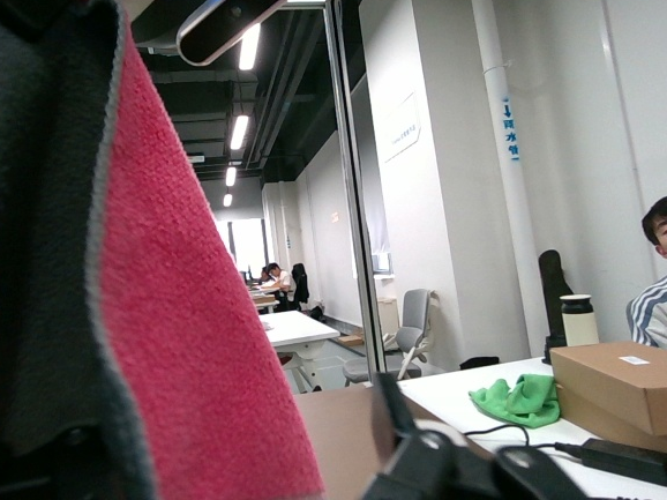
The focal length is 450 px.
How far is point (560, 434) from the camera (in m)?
0.81
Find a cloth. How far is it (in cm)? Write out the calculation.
Position in the image: (530, 404)
Endpoints: (481, 410), (556, 396)
Apparent span = sqrt((556 - 481)^2 + (410 - 396)^2) = 76 px
Physical span: about 15.2 cm
Distance from the camera = focal length * physical span / apparent span = 450 * 15.2 / 76 = 90.0 cm
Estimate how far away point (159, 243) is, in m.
0.12
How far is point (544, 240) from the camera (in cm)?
262.9
